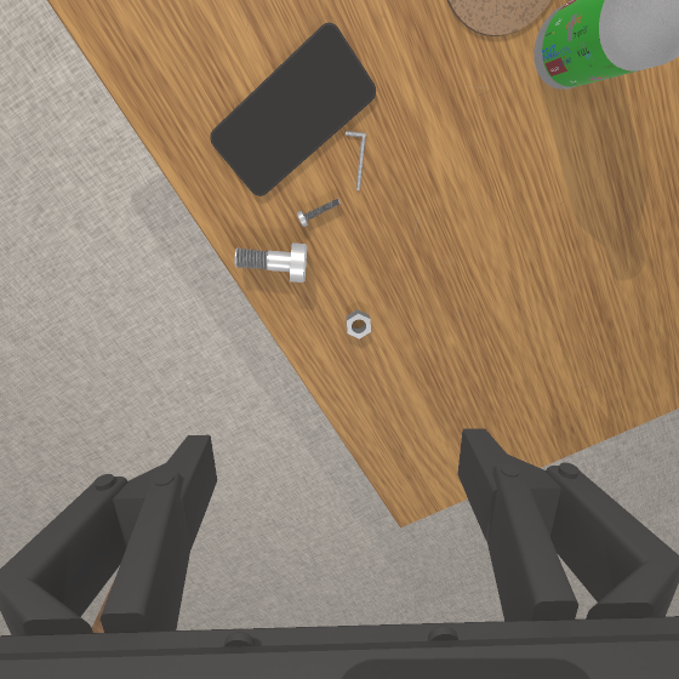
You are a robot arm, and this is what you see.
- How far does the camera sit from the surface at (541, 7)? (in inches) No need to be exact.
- 14 inches
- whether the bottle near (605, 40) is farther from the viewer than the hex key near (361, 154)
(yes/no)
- no
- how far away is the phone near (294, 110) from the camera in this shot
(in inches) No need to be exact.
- 15 inches
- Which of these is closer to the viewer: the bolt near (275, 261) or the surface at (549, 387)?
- the bolt near (275, 261)
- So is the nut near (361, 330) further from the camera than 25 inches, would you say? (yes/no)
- no
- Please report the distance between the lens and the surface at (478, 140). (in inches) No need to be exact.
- 16 inches
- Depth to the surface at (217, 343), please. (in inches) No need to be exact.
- 55 inches
